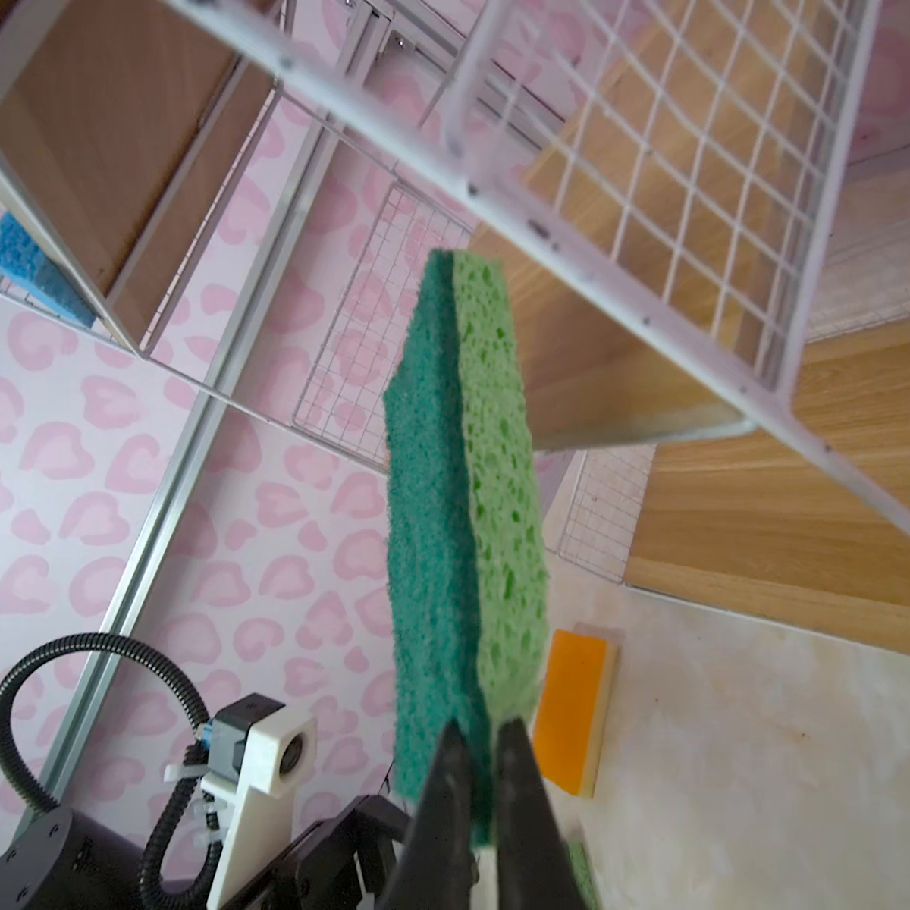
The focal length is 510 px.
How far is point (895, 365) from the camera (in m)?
0.314
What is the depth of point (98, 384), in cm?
53.4
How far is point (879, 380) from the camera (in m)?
0.320
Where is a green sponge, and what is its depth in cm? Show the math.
Location: (465, 487)
Endpoints: (460, 251), (472, 844)
Span in the image = sqrt((472 - 460)^2 + (844 - 251)^2) = 593 px
Physical span ≈ 10.8 cm
Distance from the camera = focal length * physical span / span in the image = 510 * 10.8 / 593 = 9.3 cm
